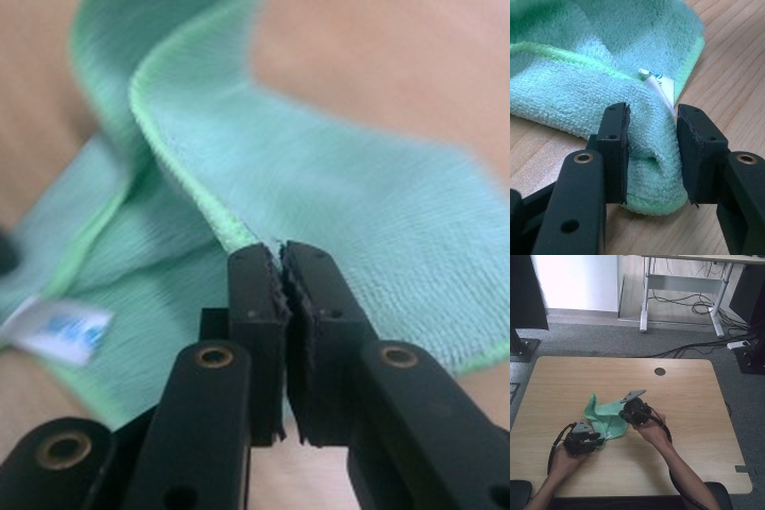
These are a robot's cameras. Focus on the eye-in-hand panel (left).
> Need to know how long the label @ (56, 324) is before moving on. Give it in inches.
1.3 inches
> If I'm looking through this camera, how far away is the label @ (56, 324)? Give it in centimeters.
16.7 centimeters
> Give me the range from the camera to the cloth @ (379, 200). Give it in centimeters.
17.7 centimeters
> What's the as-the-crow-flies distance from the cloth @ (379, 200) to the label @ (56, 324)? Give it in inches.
5.1 inches
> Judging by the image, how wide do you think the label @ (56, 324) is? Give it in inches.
0.9 inches
